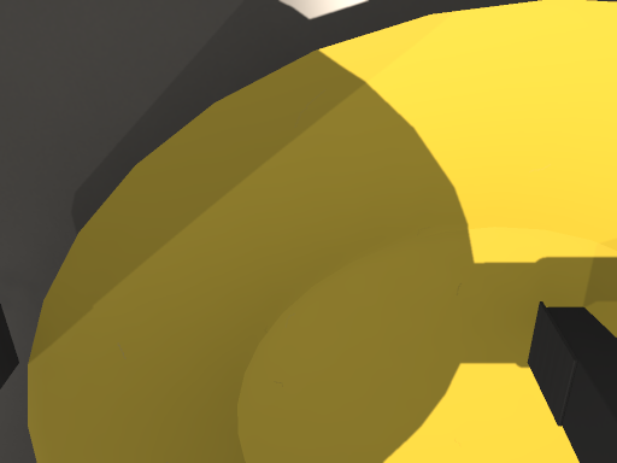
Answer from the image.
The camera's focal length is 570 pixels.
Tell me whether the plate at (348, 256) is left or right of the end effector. right
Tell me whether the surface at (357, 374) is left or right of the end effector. right
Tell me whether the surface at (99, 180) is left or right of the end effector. left
